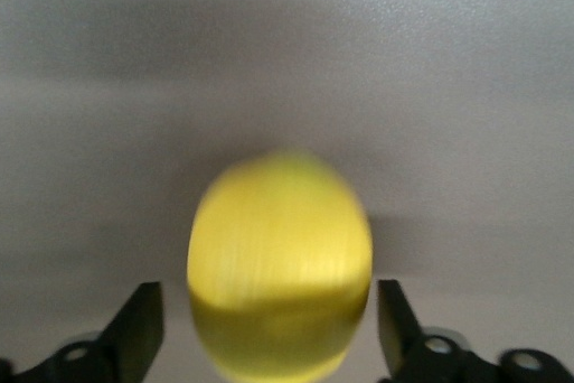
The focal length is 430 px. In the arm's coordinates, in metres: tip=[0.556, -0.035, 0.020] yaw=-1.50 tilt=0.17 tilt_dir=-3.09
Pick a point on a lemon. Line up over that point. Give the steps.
Lemon: pixel (280, 285)
Spot straight below the gripper: (270, 292)
Gap right in the picture ≈ 0.006 m
Gap up in the picture ≈ 0.028 m
Picture right, in the arm's axes = (cos(yaw), sin(yaw)) = (cos(-1.50), sin(-1.50)) = (0.071, -0.997)
Picture up, in the arm's axes = (-sin(yaw), cos(yaw)) = (0.997, 0.071)
Move = gap right · picture right + gap up · picture up = 0.006 · (0.071, -0.997) + 0.028 · (0.997, 0.071) = (0.028, -0.004) m
Target = tip + move = (0.556, -0.035) + (0.028, -0.004) = (0.584, -0.039) m
Length of the move = √(0.028² + (-0.004)²) = 0.028 m
Lined up before the move (within 0.02 m)? 0.028 ≥ 0.02, so no
